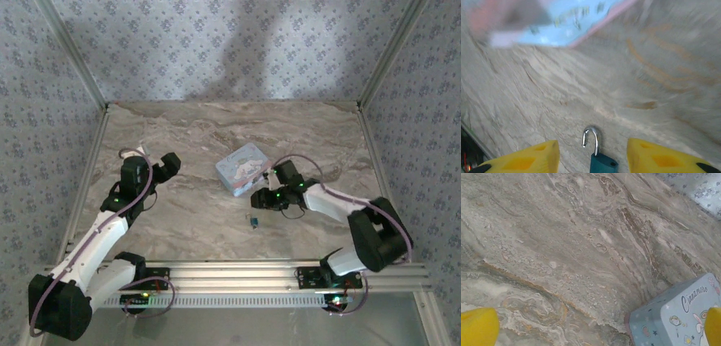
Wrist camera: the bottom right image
[request] Across and up/down, how far is the tin at pixel (681, 326) from where the TCP is pointing? Tell me briefly.
[reply] The move is 107 mm to the right and 148 mm down.
